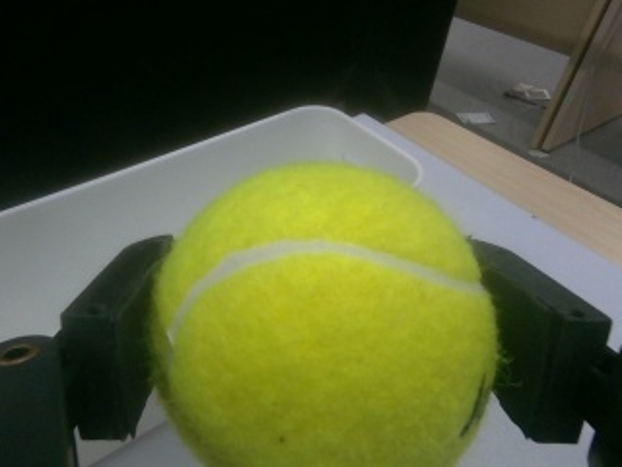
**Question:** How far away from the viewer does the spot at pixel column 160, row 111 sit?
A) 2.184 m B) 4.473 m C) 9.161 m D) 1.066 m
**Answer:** D) 1.066 m

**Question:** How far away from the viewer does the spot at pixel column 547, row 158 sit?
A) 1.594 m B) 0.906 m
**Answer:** A) 1.594 m

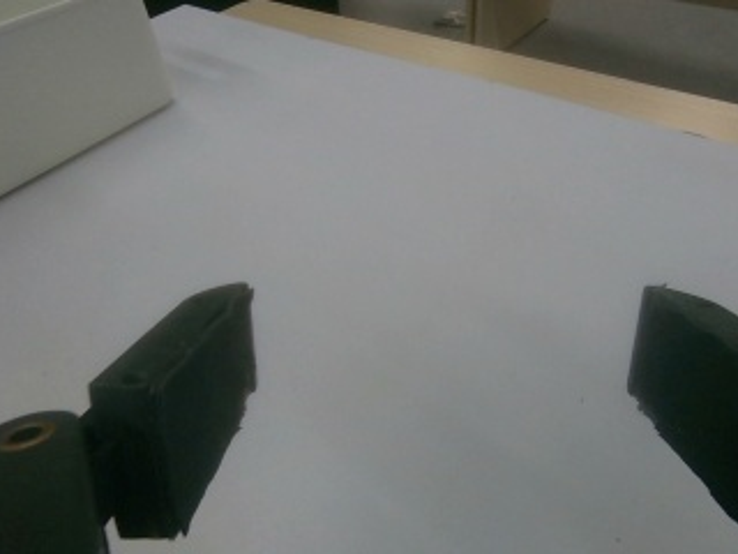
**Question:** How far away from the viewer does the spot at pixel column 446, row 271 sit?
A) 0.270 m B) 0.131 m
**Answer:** A) 0.270 m

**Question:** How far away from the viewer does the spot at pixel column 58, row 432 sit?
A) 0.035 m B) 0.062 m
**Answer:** B) 0.062 m

